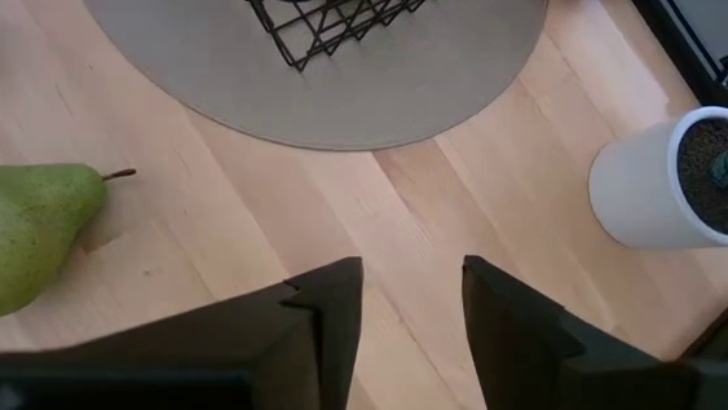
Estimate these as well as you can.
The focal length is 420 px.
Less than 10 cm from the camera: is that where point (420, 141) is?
no
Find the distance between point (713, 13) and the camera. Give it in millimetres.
Its depth is about 374 mm.
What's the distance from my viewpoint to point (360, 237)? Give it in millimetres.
Somewhere near 286 mm.
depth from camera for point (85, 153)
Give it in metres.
It's about 0.261 m away.
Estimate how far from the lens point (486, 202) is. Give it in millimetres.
That's 308 mm.
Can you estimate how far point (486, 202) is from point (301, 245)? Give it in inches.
The distance is about 5.5 in.
